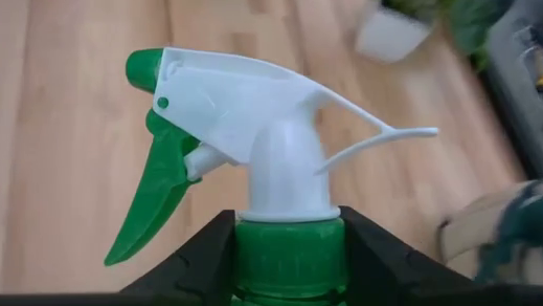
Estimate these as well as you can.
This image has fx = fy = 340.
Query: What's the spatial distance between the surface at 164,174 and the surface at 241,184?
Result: 20.3 centimeters
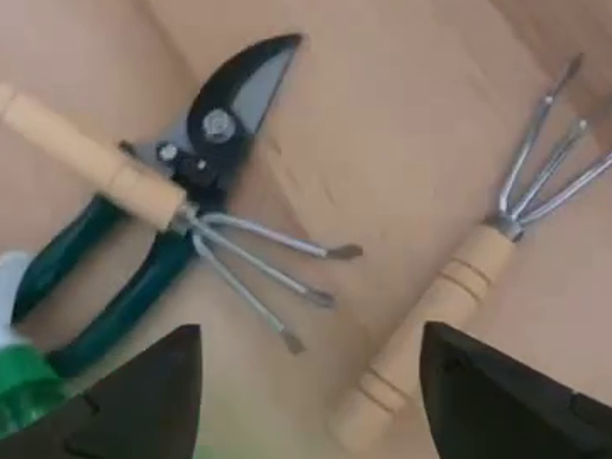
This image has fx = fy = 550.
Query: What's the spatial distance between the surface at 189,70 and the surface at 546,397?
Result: 19.0 centimeters
